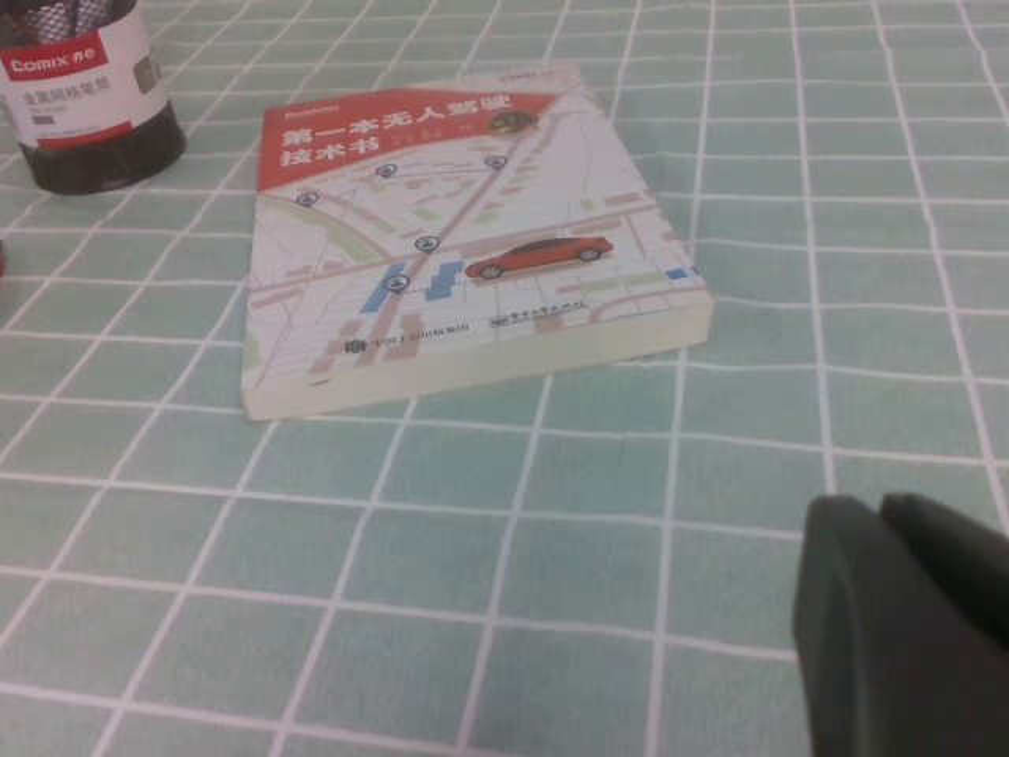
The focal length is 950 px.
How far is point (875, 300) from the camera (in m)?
0.362
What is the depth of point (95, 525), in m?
0.314
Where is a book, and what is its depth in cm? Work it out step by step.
Location: (464, 232)
Edges: (251, 268), (654, 201)
Span in pixels = √((654 − 251)² + (268 − 201)²) = 409 px
Physical span ≈ 17.1 cm
Depth = focal length × physical span ÷ span in pixels = 950 × 17.1 ÷ 409 = 39.7 cm
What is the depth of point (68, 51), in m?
0.455
